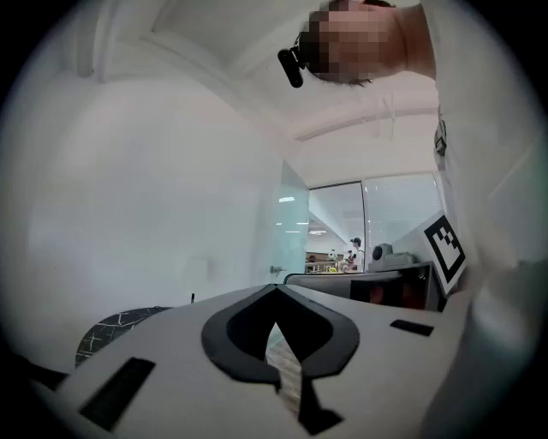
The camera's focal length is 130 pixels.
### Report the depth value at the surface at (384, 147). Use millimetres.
1525 millimetres.

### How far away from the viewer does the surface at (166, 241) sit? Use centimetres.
66.5 centimetres.

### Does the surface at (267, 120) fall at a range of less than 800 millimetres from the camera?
Nope.

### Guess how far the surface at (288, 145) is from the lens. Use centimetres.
224.0 centimetres.

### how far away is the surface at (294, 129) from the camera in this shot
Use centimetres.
220.0 centimetres.

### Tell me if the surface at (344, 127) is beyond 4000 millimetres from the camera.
Nope.

